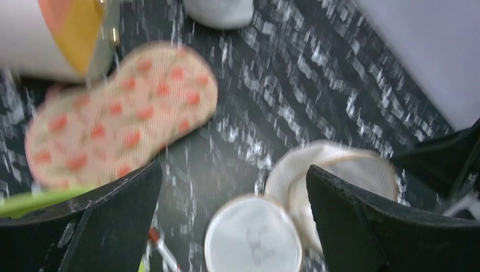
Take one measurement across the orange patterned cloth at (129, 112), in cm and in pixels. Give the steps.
Real size ~ 31.9 cm
Endpoints: (31, 169), (209, 67)
Size in the image = sqrt((209 - 31)**2 + (169 - 67)**2) = 205 px
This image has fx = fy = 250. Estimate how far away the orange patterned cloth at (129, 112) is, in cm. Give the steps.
Distance from the camera = focal length * real size / size in the image = 250 * 31.9 / 205 = 38.9 cm
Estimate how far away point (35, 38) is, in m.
0.278
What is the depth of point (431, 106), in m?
0.607
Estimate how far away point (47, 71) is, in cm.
34.3
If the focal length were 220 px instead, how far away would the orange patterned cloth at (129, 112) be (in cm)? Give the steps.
Distance from the camera = focal length * real size / size in the image = 220 * 31.9 / 205 = 34.2 cm
